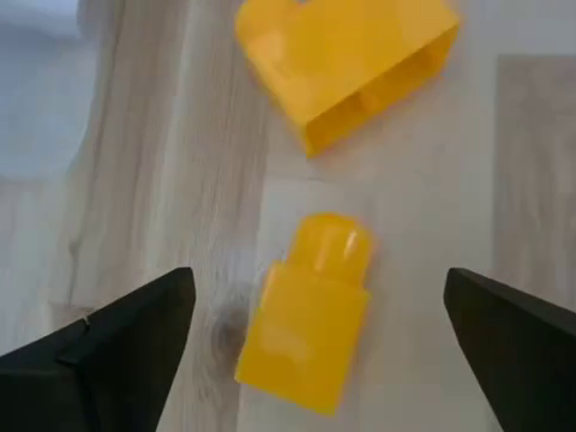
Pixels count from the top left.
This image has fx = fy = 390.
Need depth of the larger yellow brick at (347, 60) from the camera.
5.0 inches
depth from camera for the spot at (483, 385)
3.5 inches
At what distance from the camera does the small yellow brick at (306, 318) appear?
4.9 inches
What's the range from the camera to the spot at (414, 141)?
5.9 inches
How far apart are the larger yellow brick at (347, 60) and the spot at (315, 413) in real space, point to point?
4.8 inches
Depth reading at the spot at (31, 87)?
7.1 inches
